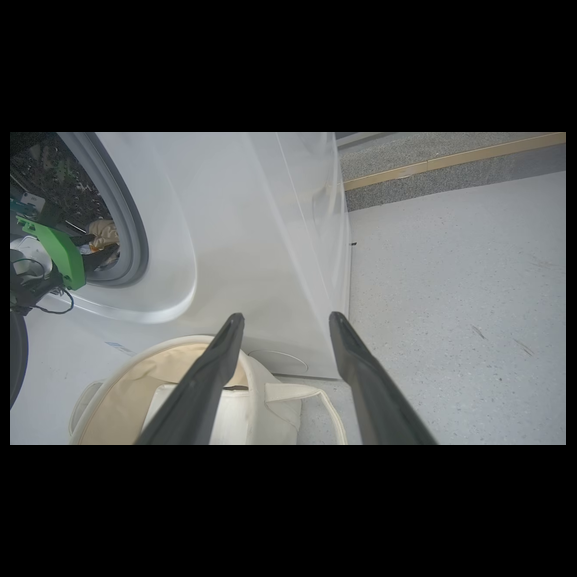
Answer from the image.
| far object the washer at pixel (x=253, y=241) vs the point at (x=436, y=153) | point at (x=436, y=153) |
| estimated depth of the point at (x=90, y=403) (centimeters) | 32.2 |
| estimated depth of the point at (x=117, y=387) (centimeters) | 35.3 |
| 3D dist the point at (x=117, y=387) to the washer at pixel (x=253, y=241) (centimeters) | 37.2 |
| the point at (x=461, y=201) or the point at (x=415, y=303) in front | point at (x=415, y=303) |
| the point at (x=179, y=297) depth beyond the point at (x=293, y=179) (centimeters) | 12.3 |
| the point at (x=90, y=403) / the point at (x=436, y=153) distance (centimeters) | 107.5 |
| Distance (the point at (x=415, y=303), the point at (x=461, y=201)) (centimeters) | 44.5 |
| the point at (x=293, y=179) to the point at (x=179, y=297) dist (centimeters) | 23.5 |
